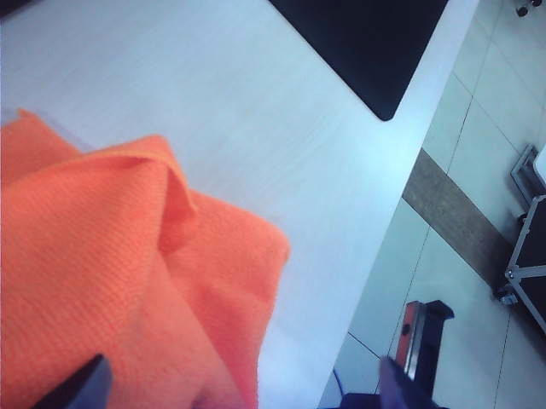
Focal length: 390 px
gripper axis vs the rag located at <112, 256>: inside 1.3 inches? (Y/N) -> N
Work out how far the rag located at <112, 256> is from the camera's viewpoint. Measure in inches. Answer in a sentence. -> Seen from the camera, the rag located at <112, 256> lies at a depth of 5.0 inches.
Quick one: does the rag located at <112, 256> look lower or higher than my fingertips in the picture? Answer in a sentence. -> The rag located at <112, 256> is higher in the picture.
